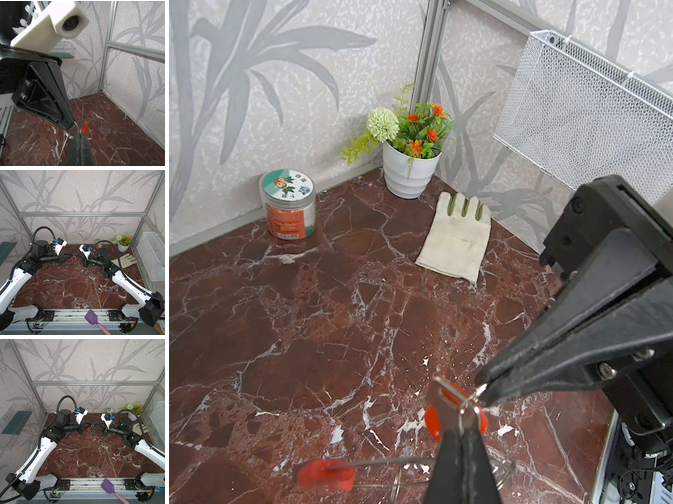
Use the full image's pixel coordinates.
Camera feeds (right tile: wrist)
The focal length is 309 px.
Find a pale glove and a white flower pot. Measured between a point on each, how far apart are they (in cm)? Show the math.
Pale glove: pixel (455, 236), depth: about 69.2 cm
White flower pot: pixel (410, 173), depth: about 66.1 cm
Offset in the image plane: about 15.7 cm
Depth offset = 69.2 - 66.1 = 3.1 cm
Straight-line distance = sqrt(offset in the image plane^2 + depth offset^2) = sqrt(15.7^2 + 3.1^2) = 16.0 cm
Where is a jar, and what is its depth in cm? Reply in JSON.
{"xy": [289, 204], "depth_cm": 50.5}
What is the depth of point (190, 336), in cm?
41.9
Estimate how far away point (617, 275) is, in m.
0.12
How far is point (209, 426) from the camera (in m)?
0.37
